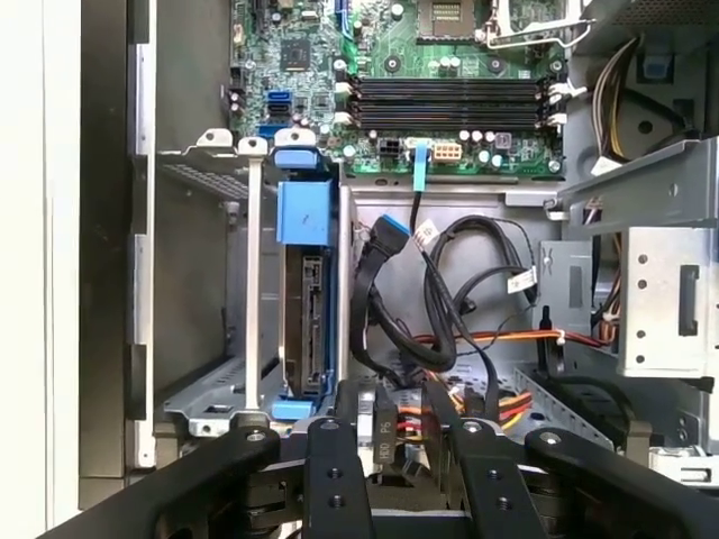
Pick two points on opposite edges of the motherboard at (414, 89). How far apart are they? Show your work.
True span: about 22.9 cm
Edges: (228, 89), (548, 89)
Apparent span = 548 - 228 = 320 px
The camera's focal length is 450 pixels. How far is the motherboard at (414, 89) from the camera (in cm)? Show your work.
Distance = focal length * true span / apparent span = 450 * 22.9 / 320 = 32.2 cm
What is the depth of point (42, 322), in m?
0.355
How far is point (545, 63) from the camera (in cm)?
31.9
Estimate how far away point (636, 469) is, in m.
0.095
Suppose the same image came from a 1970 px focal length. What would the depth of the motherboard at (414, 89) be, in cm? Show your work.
Distance = focal length * true span / apparent span = 1970 * 22.9 / 320 = 141.0 cm
